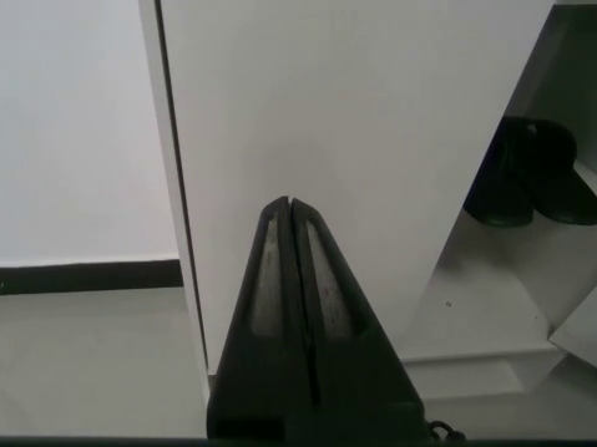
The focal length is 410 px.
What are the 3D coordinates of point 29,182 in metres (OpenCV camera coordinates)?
(-0.457, -0.070, 0.648)

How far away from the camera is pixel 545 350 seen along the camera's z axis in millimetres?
656

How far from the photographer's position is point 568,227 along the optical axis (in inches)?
25.06

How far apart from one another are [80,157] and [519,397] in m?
0.866

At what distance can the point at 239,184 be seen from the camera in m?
0.347

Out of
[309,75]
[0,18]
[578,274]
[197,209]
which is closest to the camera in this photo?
[309,75]

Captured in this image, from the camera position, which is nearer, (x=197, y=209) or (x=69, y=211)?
(x=197, y=209)

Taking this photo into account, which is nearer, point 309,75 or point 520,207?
point 309,75

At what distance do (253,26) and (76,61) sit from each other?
404mm

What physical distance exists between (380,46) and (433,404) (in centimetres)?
63.6

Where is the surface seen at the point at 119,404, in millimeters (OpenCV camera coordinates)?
(-309, 311, 667)

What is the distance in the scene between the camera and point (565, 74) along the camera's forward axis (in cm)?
64.7

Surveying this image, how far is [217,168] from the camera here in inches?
13.08

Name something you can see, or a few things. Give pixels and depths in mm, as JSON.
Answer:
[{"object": "black slippers", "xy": [534, 174], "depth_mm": 549}]

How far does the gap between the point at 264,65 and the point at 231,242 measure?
170mm

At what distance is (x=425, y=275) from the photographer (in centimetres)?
47.8

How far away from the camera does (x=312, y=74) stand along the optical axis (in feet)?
0.975

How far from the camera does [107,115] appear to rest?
59.8cm
